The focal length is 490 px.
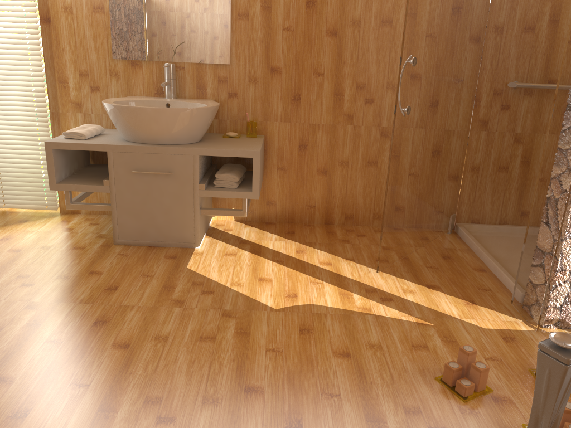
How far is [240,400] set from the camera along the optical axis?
1.60 m

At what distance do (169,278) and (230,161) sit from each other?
996mm

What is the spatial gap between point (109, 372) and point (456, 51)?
89.0 inches

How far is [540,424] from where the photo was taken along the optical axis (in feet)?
3.96

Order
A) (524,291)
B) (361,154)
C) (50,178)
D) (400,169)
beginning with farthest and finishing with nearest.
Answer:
1. (361,154)
2. (50,178)
3. (400,169)
4. (524,291)

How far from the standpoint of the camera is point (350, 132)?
10.1ft

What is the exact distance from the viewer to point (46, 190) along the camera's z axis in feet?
10.5

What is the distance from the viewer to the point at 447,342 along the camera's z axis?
198cm

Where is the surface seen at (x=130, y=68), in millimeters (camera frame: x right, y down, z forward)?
(-929, -869, 2957)

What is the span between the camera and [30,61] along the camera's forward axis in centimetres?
297

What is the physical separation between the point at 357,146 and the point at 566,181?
54.3 inches

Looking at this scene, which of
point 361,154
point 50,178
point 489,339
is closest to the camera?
point 489,339

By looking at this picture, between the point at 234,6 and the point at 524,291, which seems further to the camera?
the point at 234,6

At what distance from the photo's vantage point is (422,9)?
222 centimetres

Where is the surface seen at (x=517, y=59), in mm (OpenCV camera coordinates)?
(1377, -914, 2931)

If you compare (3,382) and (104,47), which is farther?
(104,47)

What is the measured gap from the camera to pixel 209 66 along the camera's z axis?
295cm

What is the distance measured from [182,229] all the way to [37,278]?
0.76 m

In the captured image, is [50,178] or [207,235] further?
[207,235]

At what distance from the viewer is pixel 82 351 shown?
1818 millimetres

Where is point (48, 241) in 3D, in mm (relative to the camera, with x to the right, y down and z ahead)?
(-1340, 153, 2793)

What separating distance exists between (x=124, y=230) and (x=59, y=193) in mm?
759

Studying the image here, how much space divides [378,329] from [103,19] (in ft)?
7.58
